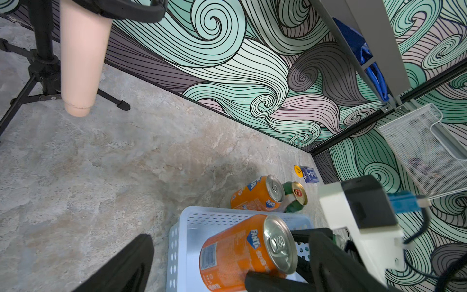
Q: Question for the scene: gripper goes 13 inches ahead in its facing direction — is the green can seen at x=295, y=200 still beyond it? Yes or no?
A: no
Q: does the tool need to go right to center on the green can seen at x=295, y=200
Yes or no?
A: yes
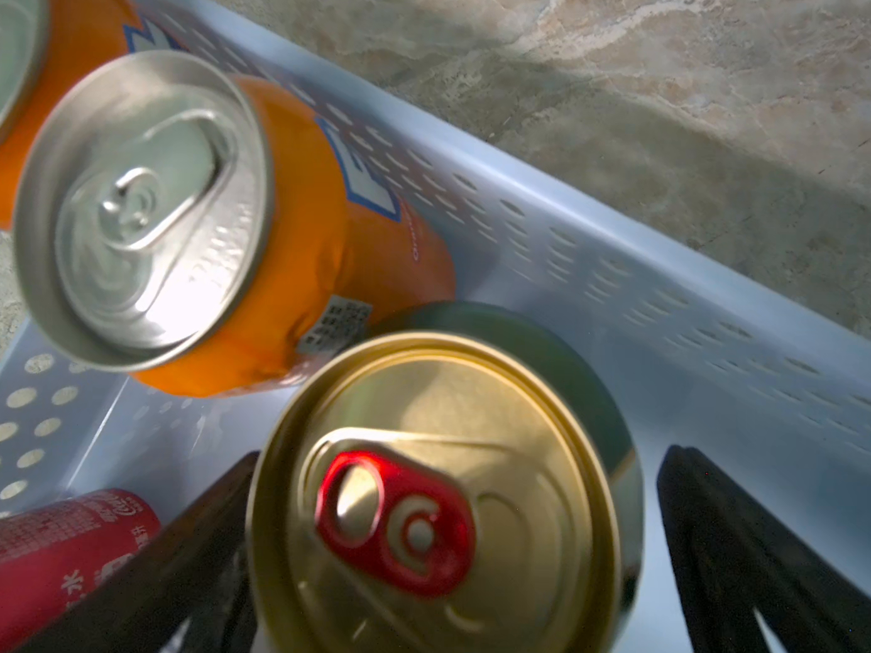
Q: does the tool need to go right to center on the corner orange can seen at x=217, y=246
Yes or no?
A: no
